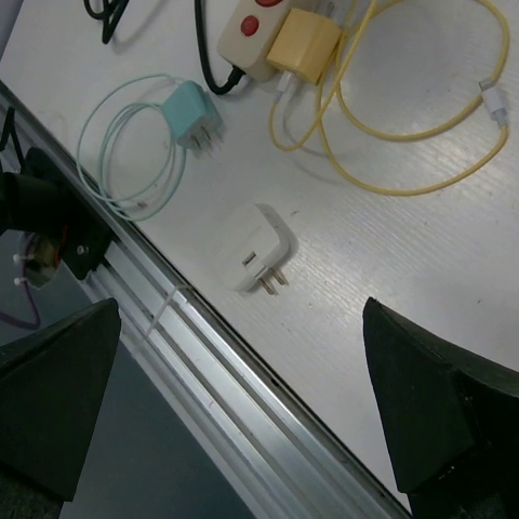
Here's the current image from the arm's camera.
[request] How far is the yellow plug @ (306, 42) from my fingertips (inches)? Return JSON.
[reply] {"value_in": 9.6}
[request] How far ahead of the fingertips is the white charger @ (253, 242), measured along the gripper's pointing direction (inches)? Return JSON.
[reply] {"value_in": 5.8}
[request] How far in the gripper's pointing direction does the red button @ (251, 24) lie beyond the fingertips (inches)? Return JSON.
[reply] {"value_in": 10.8}
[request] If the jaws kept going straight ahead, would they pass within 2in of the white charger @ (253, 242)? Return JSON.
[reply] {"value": false}
